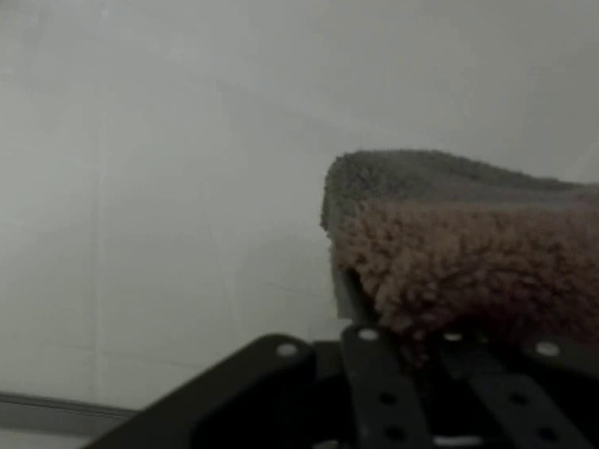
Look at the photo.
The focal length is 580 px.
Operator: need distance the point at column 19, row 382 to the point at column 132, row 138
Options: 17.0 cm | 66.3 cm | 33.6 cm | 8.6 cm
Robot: 33.6 cm
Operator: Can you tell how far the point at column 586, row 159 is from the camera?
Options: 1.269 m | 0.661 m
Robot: 1.269 m
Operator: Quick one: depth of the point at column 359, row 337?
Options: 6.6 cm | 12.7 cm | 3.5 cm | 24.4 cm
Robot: 12.7 cm
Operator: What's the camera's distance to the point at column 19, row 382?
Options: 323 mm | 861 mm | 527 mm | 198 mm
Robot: 323 mm
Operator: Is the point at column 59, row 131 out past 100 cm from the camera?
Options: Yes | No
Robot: No
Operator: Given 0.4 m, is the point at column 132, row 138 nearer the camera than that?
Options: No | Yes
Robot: No
